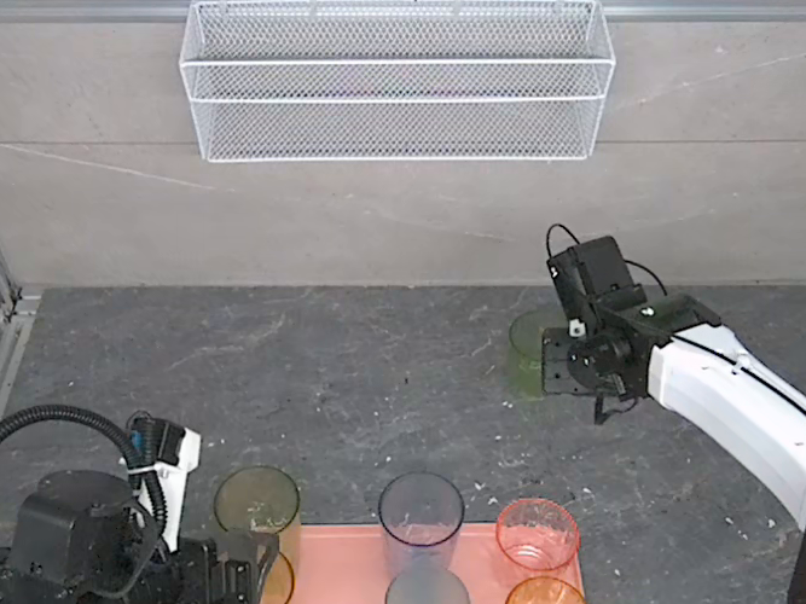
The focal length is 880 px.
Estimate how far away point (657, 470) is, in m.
1.046
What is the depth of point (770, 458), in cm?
58.6
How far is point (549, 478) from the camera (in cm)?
104.2
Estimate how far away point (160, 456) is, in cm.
61.4
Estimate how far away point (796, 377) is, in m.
1.147
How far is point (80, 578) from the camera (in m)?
0.528
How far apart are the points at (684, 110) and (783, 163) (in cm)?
16.7
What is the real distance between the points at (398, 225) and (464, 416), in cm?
28.0
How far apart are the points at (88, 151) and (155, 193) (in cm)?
9.8
